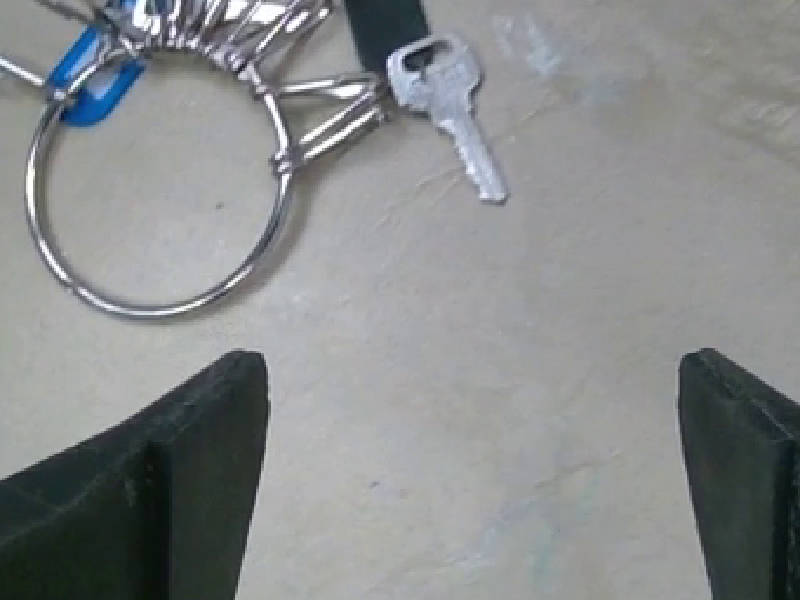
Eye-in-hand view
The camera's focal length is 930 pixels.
### how far sideways is the plain silver key from the tool tip
left by 1.2 cm

### how far in front of the tool tip is the plain silver key, along the approach
[A] 13.0 cm
[B] 4.2 cm
[C] 2.4 cm
[D] 7.4 cm
A

